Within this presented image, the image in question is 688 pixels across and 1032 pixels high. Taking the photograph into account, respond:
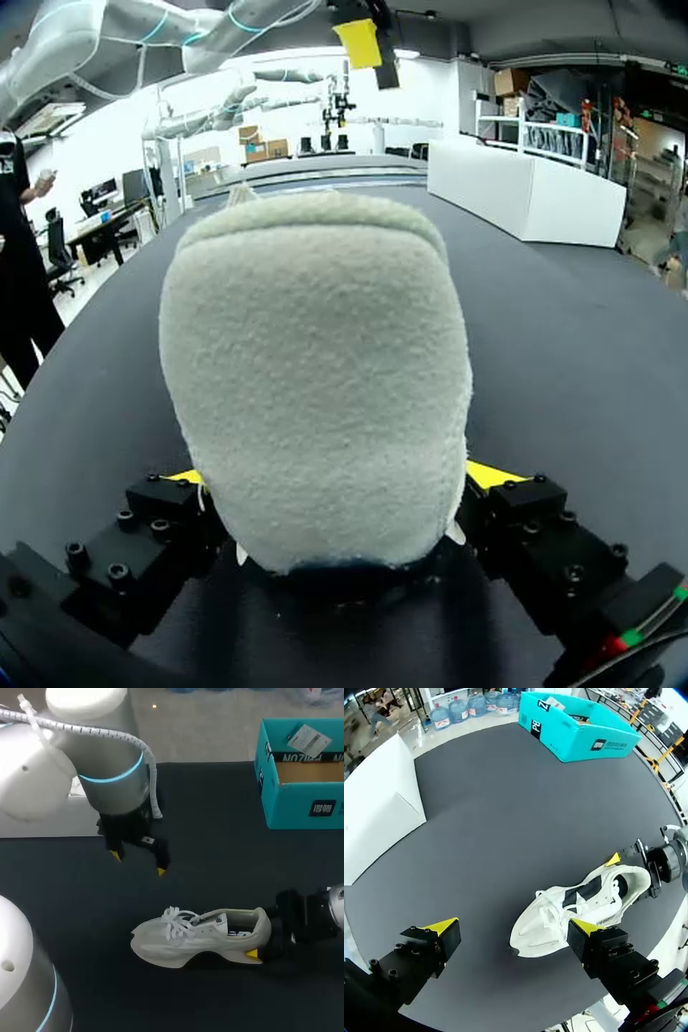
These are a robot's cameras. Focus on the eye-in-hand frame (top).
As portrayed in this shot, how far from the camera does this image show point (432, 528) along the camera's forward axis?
6.6cm

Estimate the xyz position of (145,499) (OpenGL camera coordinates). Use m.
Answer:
(-0.055, -0.042, -0.061)

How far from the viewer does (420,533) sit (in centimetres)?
6.5

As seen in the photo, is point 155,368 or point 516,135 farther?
point 516,135

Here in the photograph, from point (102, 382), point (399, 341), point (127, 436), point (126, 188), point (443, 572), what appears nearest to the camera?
point (399, 341)

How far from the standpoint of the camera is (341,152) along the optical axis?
10.139ft

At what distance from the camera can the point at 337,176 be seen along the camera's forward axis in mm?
1051

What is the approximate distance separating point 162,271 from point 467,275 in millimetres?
405

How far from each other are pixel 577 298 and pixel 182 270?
362 mm

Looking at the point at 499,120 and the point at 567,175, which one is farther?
the point at 499,120

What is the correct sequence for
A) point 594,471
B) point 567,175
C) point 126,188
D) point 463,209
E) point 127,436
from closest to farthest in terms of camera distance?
1. point 594,471
2. point 127,436
3. point 567,175
4. point 463,209
5. point 126,188

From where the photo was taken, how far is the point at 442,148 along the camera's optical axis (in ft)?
1.779

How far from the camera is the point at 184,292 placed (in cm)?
5.2

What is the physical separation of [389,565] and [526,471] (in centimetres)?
10.5

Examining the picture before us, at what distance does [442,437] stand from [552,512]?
0.149 feet

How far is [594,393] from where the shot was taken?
16.0 cm

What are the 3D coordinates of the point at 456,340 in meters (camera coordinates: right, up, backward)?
(0.023, 0.001, -0.058)

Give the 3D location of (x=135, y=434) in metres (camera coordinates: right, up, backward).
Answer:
(-0.137, -0.058, -0.156)

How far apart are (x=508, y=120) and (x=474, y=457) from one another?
474.5cm

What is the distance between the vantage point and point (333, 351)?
52 mm

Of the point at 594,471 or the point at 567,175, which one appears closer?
the point at 594,471

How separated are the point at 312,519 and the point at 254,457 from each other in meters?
0.019

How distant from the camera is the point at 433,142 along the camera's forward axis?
1.880 ft
